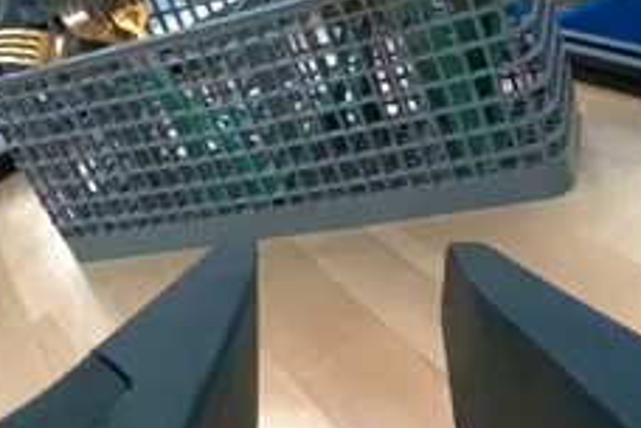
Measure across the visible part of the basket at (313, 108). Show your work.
Actual span ≈ 26.2 cm
Opposite edges: (34, 68), (547, 2)
Apparent span = √((547 - 34)² + (68 - 2)²) = 517 px
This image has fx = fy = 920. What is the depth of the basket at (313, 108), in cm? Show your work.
Depth = focal length · actual span / apparent span = 920 · 26.2 / 517 = 46.6 cm
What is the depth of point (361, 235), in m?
0.473
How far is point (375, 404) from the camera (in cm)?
36.4
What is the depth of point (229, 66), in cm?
45.0
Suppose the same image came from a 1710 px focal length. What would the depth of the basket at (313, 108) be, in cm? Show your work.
Depth = focal length · actual span / apparent span = 1710 · 26.2 / 517 = 86.7 cm
